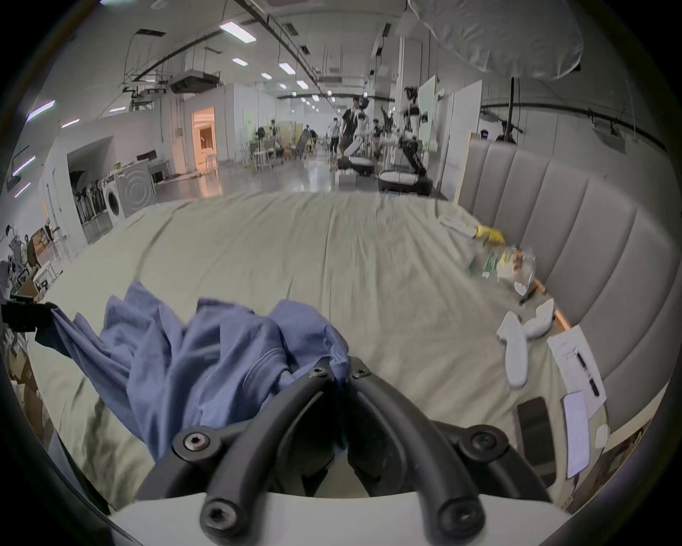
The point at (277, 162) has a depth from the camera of 5.109 m.
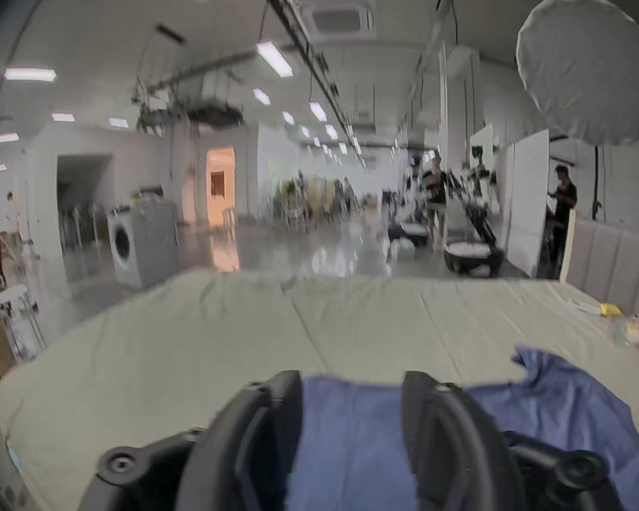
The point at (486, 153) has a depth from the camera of 3.215 m.
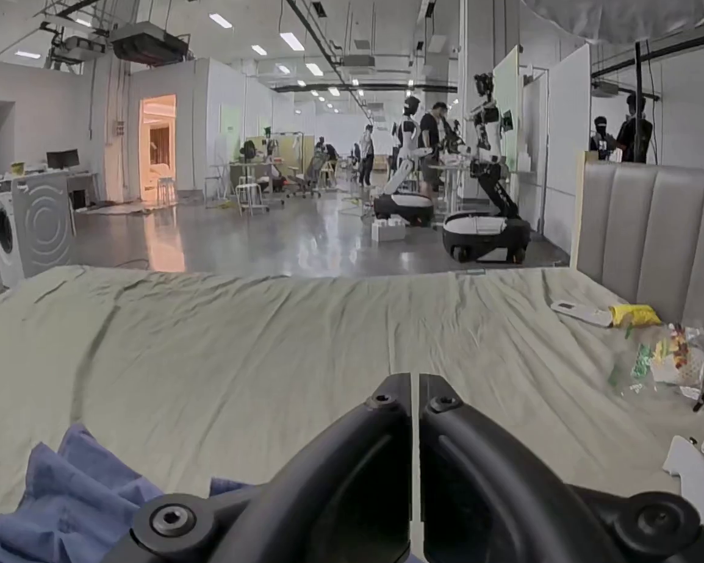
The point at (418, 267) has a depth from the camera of 2.632 m.
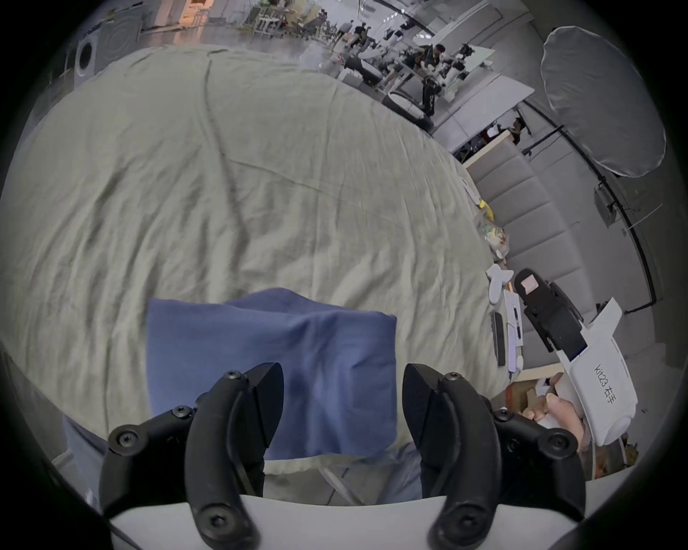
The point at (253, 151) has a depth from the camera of 0.258 m.
